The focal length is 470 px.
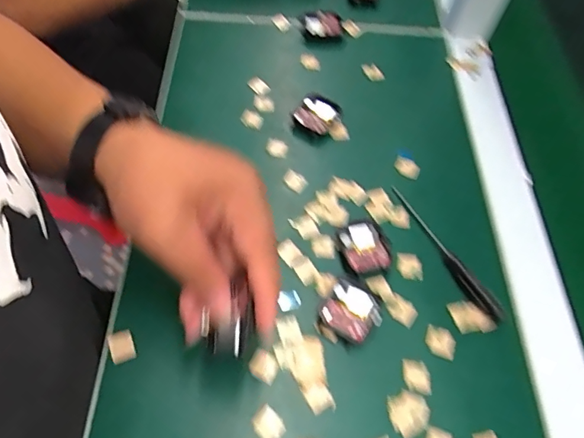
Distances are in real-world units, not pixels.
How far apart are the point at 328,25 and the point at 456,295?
0.321 meters

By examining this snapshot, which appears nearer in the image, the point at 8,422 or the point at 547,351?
the point at 8,422

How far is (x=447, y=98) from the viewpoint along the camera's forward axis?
1.607 ft

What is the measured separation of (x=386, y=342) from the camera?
346 mm

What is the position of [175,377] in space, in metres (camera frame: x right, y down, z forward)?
(-0.079, 0.108, 0.318)

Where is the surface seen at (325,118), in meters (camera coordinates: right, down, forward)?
(0.031, -0.096, 0.452)

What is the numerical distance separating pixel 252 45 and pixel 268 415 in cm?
38.0

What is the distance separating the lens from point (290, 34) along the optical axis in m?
0.523

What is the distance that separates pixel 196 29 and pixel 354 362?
0.391 metres

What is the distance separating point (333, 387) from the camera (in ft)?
1.055

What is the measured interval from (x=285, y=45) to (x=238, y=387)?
1.189ft

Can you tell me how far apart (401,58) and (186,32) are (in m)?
0.238

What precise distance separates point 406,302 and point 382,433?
0.313 ft

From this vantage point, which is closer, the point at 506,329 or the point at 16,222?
the point at 16,222

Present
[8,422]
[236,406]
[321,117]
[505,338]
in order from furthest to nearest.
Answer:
1. [321,117]
2. [505,338]
3. [236,406]
4. [8,422]

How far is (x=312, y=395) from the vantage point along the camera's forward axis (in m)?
0.317

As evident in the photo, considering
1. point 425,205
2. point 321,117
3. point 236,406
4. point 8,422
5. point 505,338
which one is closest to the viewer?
point 8,422

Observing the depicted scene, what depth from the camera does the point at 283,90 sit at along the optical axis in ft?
1.554

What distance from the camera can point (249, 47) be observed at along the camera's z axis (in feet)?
1.687

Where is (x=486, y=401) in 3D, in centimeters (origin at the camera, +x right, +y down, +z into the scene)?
(13.1, 12.3, 32.5)

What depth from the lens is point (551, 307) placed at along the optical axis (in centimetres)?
37.3

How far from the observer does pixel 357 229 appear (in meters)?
0.385

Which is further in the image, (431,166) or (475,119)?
(475,119)
